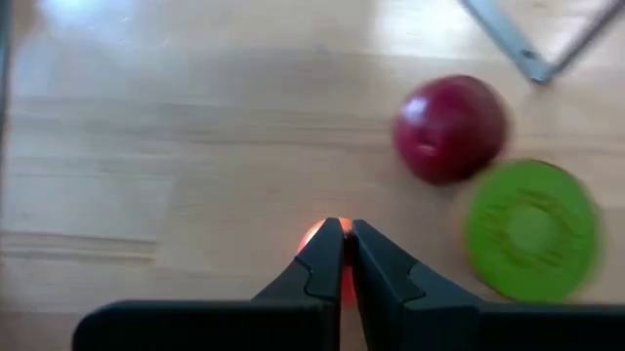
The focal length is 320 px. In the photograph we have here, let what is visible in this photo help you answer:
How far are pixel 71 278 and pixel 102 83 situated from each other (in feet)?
0.353

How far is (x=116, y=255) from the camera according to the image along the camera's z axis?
139 millimetres

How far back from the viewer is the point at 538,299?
0.359ft

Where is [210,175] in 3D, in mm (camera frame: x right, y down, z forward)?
(-51, -1, 156)

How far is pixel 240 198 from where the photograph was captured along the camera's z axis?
5.97 inches

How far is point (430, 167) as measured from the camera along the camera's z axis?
0.418 ft

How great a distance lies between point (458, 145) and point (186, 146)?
128mm

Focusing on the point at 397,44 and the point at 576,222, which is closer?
the point at 576,222

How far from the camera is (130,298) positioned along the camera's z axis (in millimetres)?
132

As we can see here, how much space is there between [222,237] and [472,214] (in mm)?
104

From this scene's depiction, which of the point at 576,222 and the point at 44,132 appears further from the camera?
the point at 44,132

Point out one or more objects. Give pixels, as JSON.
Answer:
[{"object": "small orange fruit", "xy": [309, 236]}]

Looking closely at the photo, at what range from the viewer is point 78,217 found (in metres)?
0.146

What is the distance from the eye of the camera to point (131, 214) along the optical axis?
14.7cm

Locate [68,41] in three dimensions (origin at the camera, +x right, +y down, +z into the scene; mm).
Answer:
(-149, -83, 190)

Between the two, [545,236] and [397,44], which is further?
[397,44]

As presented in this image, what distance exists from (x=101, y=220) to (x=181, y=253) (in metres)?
0.042

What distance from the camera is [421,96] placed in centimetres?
13.1
